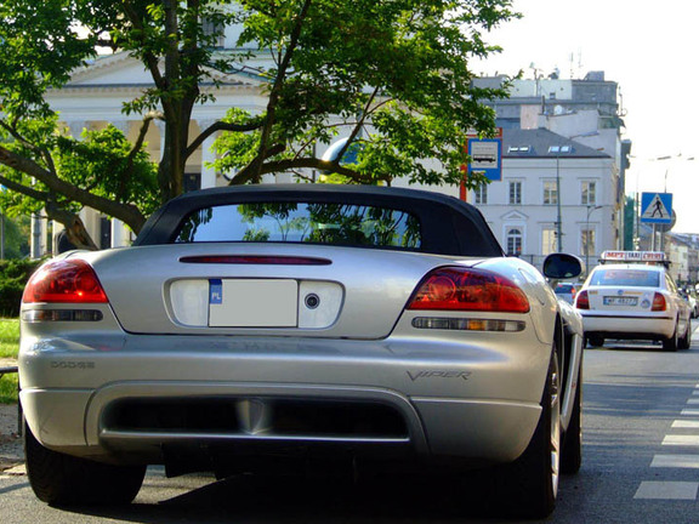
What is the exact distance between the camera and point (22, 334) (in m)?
5.72

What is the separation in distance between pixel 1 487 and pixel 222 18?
14862 millimetres

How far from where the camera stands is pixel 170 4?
803 inches

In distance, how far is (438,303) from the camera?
5408 millimetres

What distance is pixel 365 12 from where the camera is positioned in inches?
842

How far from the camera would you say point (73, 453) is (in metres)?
5.66

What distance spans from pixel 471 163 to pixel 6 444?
54.8 ft

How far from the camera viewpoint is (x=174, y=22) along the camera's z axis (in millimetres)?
20503

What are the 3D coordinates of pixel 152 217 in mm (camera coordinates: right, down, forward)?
(-869, -195, 6355)

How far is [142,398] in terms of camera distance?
213 inches

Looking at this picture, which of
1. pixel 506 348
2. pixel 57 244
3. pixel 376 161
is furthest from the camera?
pixel 57 244

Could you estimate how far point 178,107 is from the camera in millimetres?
21550

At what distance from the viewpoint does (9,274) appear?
42637 millimetres

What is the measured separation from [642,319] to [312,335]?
21.1 metres

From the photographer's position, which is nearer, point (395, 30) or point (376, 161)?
point (395, 30)

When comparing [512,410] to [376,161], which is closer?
[512,410]

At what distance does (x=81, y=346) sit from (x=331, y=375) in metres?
1.00

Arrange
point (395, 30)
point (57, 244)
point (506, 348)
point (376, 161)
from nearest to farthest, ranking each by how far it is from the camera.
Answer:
point (506, 348)
point (395, 30)
point (376, 161)
point (57, 244)

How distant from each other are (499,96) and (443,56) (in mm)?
2961

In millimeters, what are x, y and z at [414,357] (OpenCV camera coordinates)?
(239, 351, 5318)

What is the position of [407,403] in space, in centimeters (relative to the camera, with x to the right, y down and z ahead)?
(21, 52, 531)

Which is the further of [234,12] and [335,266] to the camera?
[234,12]

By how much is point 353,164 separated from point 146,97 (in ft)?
22.0
